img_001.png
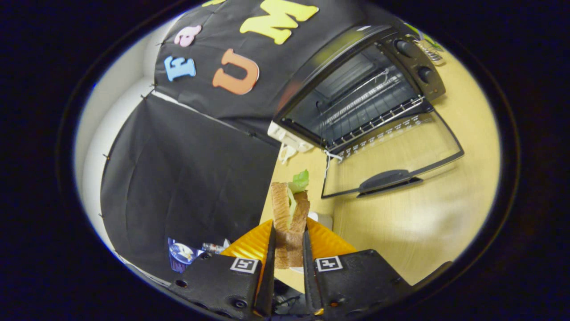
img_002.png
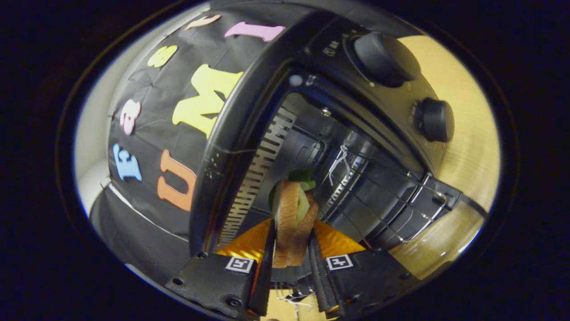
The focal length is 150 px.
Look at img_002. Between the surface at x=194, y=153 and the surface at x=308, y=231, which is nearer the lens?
the surface at x=308, y=231
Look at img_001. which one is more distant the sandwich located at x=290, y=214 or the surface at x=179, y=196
the surface at x=179, y=196
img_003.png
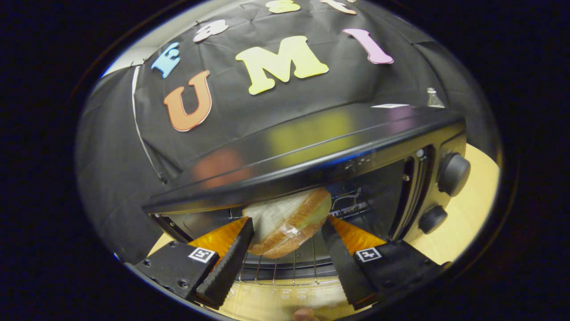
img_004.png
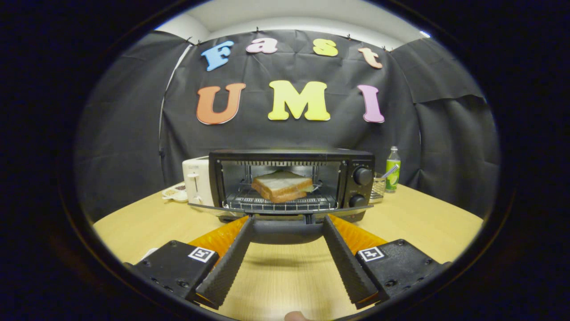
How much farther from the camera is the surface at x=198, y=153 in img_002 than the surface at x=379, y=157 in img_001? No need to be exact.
0.25 m
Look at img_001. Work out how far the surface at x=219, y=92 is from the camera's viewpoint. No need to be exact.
0.75 m
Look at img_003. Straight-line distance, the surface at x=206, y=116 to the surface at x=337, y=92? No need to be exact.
0.53 m
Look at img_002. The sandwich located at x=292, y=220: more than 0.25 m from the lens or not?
nope
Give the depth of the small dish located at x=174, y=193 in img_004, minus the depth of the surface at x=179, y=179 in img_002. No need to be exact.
-0.14 m
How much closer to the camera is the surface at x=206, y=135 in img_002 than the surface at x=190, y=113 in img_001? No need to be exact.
0.37 m
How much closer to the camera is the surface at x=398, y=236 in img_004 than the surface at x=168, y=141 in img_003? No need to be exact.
0.34 m
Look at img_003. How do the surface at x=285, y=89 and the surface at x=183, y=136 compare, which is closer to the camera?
the surface at x=285, y=89
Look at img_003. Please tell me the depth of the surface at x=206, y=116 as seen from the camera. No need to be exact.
0.51 m
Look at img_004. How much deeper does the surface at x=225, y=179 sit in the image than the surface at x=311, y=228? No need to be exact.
0.14 m
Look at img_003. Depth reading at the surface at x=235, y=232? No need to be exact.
0.11 m
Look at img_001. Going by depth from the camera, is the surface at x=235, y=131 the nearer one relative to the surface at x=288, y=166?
nope
